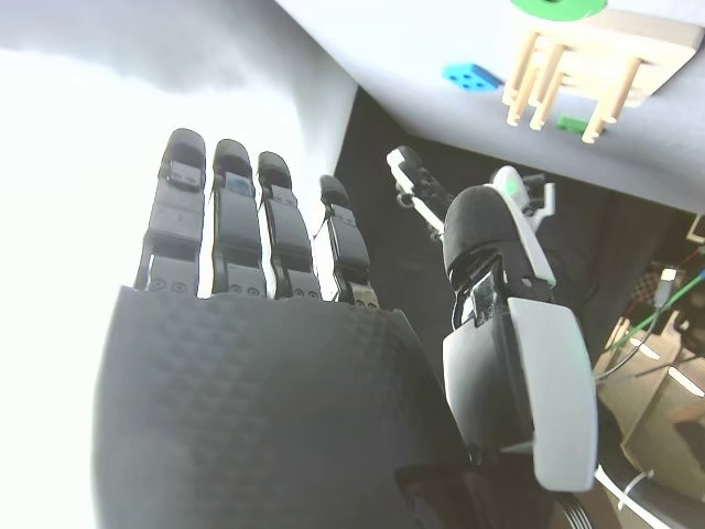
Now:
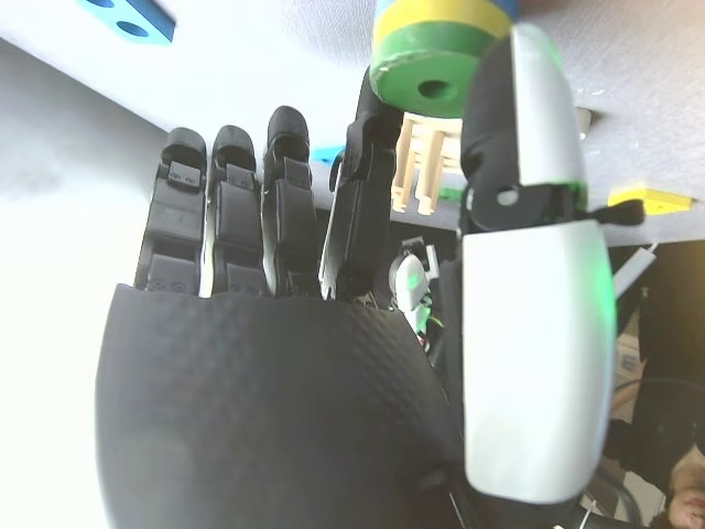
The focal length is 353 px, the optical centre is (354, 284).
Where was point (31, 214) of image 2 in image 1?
[220, 102]
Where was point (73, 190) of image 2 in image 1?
[248, 88]
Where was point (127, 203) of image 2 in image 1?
[281, 106]
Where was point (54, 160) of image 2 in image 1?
[239, 61]
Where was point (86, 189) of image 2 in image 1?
[256, 88]
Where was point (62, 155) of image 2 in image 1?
[245, 58]
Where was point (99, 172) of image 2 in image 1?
[267, 76]
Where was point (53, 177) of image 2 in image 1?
[237, 76]
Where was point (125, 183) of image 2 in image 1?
[282, 89]
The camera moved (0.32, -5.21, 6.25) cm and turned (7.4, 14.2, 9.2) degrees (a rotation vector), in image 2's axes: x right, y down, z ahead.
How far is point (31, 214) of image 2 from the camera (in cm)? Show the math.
In image 1: (220, 102)
Lens distortion: too large to triangulate
Estimated depth ≈ 23.6 cm
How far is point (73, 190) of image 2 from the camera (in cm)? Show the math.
In image 1: (248, 88)
Lens distortion: too large to triangulate
Estimated depth ≈ 25.9 cm
